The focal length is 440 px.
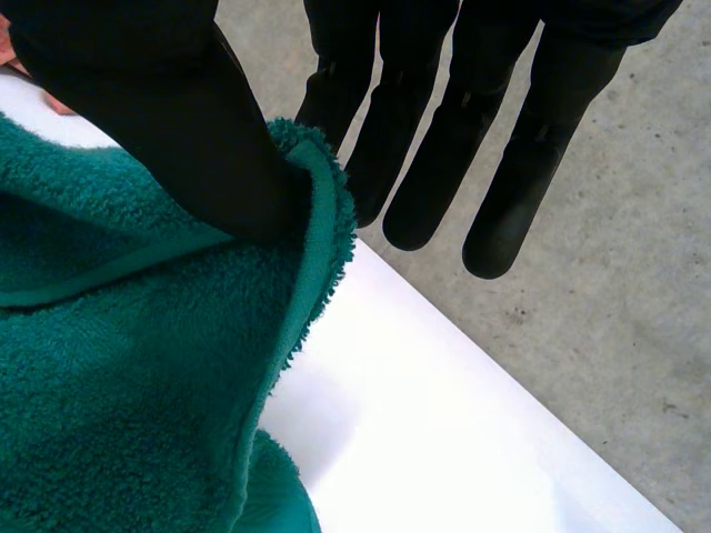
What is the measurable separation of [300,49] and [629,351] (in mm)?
645

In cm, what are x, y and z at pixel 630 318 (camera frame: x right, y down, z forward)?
(34.6, 6.9, 53.8)

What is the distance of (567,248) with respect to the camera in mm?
562

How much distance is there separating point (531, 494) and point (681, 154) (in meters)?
0.41

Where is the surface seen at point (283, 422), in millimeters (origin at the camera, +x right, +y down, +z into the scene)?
(-44, 104, 283)

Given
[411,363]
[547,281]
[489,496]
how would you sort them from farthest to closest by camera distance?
[547,281] → [411,363] → [489,496]

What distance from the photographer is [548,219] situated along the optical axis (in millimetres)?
569

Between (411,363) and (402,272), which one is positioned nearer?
(411,363)

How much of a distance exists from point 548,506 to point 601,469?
0.20 metres

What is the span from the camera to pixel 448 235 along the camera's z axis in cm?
62.7

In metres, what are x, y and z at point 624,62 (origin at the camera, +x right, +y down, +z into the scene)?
(0.326, -0.239, 0.516)

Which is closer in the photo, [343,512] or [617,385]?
[343,512]

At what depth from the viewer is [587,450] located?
553 millimetres

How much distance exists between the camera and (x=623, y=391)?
0.55 m

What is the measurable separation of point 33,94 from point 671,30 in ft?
2.21

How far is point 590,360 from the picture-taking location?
1.844ft

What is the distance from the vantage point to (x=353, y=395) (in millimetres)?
347

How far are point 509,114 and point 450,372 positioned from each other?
1.133ft

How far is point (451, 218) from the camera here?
622 millimetres

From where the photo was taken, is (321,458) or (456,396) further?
(456,396)

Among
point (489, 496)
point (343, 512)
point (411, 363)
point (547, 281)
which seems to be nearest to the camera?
point (343, 512)

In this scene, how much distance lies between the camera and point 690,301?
20.09 inches
